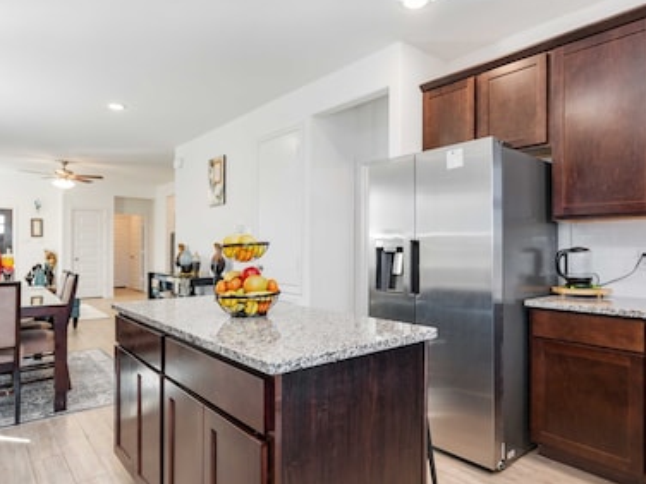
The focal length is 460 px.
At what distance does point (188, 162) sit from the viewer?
6.59 meters

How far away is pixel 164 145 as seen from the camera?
21.9 feet

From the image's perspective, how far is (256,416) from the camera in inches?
46.4

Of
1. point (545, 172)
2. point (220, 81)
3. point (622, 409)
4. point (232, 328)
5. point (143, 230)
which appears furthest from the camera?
point (143, 230)

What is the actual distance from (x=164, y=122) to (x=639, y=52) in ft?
15.6

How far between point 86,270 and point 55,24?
768 cm

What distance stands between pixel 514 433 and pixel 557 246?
1.18 metres

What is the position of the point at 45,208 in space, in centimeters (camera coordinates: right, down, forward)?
(-566, -67, 972)

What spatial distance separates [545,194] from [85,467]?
302 cm

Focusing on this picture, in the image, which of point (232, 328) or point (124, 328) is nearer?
point (232, 328)

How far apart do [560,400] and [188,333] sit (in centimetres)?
200

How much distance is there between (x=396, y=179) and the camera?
2890 mm

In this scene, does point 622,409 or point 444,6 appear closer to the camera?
point 622,409

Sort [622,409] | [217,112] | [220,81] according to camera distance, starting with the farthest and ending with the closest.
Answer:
[217,112] → [220,81] → [622,409]

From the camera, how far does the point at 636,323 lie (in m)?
2.08

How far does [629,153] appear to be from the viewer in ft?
7.61

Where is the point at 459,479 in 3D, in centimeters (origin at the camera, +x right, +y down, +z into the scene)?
(72, 124, 231)

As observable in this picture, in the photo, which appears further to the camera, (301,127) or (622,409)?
(301,127)

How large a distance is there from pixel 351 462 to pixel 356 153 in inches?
136

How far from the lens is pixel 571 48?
8.38 ft

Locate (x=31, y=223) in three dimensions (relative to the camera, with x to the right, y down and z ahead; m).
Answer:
(-5.86, -0.34, 9.59)

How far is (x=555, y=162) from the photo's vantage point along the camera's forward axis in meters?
2.62

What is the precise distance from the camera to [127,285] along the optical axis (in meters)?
12.1
